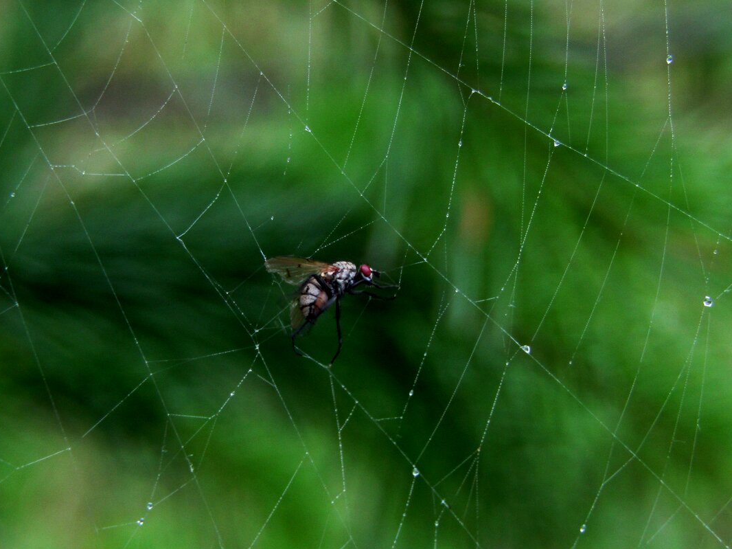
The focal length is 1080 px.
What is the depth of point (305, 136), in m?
0.077
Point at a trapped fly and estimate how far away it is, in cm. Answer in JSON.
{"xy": [321, 288], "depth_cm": 9.3}
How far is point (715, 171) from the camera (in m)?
0.076
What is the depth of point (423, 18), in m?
0.074
